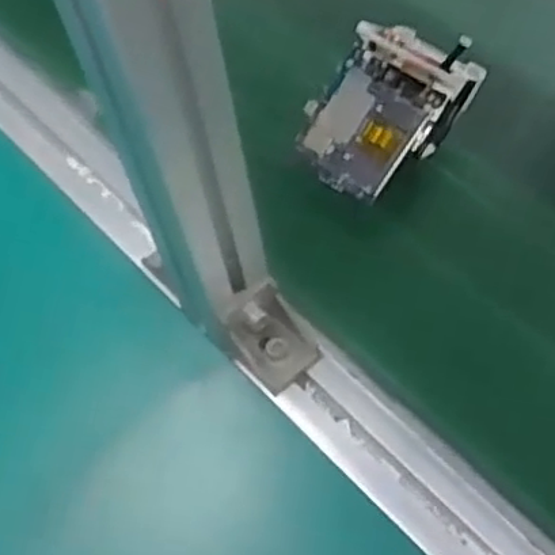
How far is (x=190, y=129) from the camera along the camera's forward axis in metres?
0.330

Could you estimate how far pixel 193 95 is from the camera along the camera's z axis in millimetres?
318

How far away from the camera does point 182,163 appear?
0.344 m

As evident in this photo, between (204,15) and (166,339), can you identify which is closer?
(204,15)

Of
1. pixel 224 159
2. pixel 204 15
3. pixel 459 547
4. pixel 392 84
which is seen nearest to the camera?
pixel 204 15

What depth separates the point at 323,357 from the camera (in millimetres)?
457

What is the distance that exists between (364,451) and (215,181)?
16.7cm

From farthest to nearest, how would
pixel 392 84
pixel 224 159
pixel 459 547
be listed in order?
pixel 392 84
pixel 459 547
pixel 224 159

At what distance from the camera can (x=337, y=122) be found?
51.2cm

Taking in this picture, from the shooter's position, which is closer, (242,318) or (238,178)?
(238,178)

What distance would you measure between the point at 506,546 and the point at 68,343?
0.303 m

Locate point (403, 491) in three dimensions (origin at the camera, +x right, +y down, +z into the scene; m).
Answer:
(0.064, 0.109, 0.420)

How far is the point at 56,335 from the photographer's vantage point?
0.551 meters

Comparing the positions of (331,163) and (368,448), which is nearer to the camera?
(368,448)

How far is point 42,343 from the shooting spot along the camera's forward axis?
0.549 meters

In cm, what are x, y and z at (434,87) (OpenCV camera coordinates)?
(9.5, -11.4, 49.6)

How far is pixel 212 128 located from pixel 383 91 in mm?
196

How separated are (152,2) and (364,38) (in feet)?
0.881

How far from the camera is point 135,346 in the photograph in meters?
0.550

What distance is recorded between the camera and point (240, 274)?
425 mm

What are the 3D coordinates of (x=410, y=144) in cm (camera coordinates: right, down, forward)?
(8.0, -8.0, 49.5)

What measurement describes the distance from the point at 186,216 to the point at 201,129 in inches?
1.93

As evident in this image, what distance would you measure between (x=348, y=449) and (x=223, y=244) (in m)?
0.129
